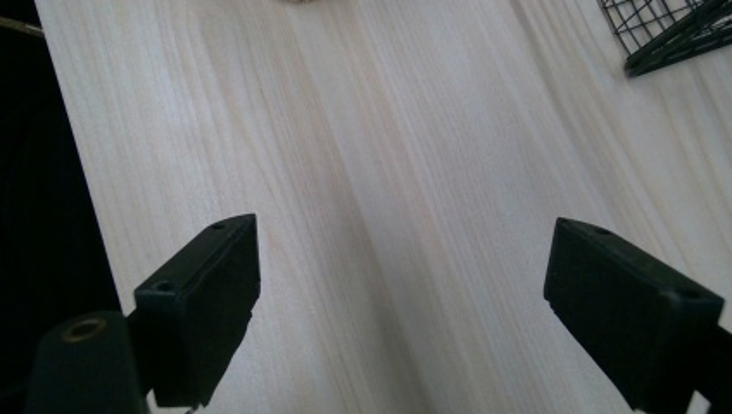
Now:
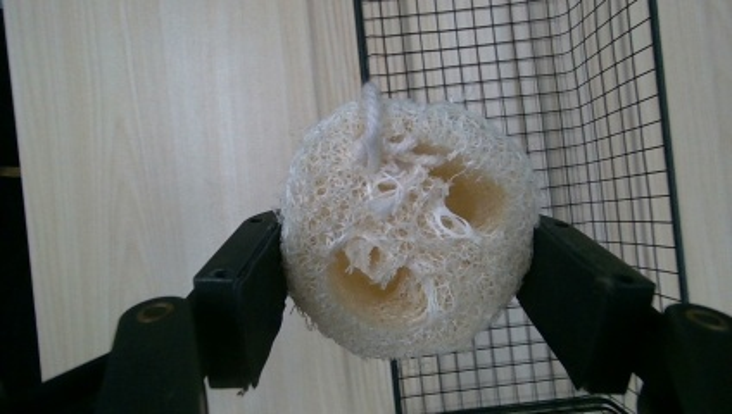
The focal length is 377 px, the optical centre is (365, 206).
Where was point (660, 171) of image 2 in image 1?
out of view
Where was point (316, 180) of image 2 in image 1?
moved
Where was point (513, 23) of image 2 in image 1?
out of view
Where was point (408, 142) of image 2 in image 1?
out of view
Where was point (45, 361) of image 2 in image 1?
[73, 109]
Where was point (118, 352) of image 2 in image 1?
on the gripper
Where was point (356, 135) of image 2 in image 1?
out of view
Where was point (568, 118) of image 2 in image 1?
out of view
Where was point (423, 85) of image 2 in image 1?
out of view
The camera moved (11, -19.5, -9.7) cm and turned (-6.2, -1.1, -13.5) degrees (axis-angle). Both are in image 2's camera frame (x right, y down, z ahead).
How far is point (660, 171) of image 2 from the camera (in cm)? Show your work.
Same point in image 1: out of view, so can't triangulate
Estimated depth ≈ 25.6 cm
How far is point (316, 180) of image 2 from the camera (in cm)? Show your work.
Same point in image 1: it moved, so can't triangulate
Estimated depth ≈ 8.0 cm
